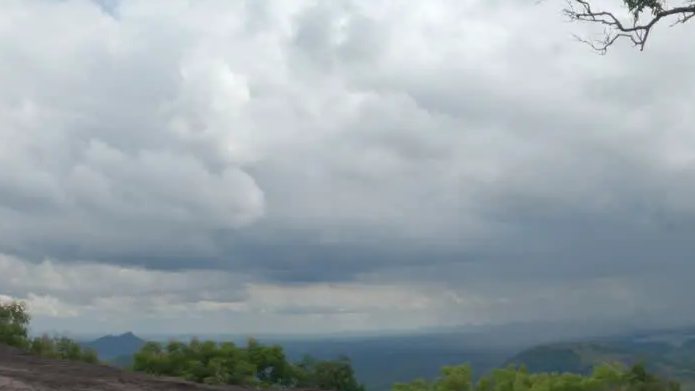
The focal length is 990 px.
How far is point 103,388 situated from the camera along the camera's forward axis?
8.08 meters

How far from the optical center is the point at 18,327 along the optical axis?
13326 mm

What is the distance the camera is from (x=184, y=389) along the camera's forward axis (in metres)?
8.87

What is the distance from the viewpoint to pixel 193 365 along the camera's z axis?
12768mm

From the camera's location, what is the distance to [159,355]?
42.5 ft

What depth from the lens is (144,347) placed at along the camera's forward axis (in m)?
13.3

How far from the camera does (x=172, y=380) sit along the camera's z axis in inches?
376

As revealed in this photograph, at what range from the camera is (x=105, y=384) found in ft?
27.4

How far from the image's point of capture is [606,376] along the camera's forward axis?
44.0 ft
